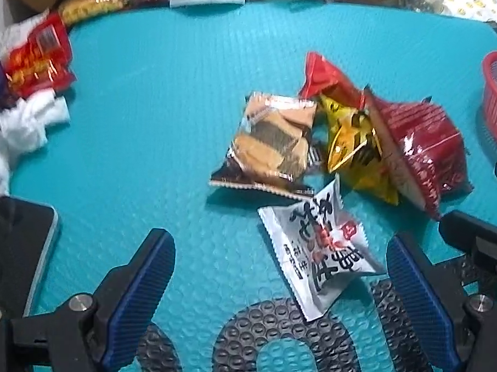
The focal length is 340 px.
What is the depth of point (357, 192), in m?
0.244
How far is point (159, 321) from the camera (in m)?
0.167
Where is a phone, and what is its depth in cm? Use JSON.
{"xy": [10, 257], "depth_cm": 16.2}
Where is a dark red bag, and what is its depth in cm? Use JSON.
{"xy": [423, 143], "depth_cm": 21.5}
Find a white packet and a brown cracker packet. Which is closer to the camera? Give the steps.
White packet: at (319, 250), depth: about 18.4 cm
Brown cracker packet: at (271, 143), depth: about 23.9 cm
Compare the depths: 18.4 < 23.9
Closer: white packet
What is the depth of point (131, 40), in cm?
33.5
